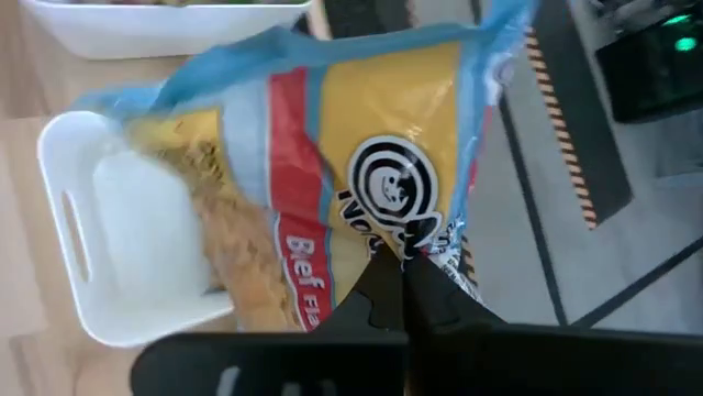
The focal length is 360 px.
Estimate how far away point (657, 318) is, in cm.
212.1
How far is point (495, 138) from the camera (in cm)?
169.3
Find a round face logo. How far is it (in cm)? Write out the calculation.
Position in the image: (391, 175)
Opposite edges: (379, 136), (406, 223)
Size in pixels = sqrt((406 - 379)^2 + (223 - 136)^2) = 91 px
Real size ≈ 2.3 cm
Depth = focal length * real size / size in pixels = 360 * 2.3 / 91 = 9.1 cm
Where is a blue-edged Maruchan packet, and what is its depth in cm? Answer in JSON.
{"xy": [315, 135], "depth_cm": 9.2}
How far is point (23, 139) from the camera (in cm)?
25.2
